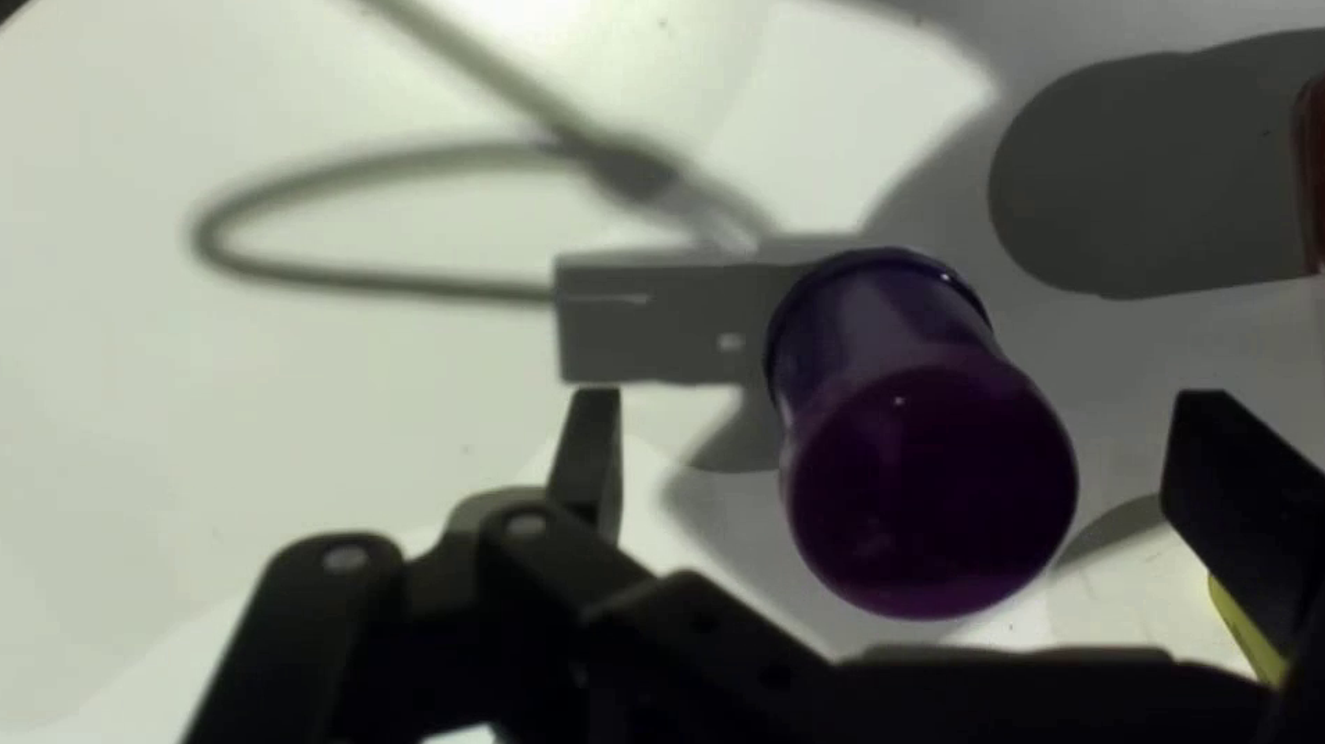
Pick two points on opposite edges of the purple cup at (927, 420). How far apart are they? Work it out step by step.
True size ≈ 3.7 cm
Edges: (787, 514), (1010, 365)
Apparent size = √((1010 − 787)² + (514 − 365)²) = 268 px
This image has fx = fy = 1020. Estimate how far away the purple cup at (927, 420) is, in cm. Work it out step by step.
Depth = focal length × true size / apparent size = 1020 × 3.7 / 268 = 14.1 cm
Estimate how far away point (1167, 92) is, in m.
0.189
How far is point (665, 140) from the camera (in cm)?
19.3
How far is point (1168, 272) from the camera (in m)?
0.203
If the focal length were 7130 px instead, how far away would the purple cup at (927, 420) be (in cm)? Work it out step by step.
Depth = focal length × true size / apparent size = 7130 × 3.7 / 268 = 98.4 cm
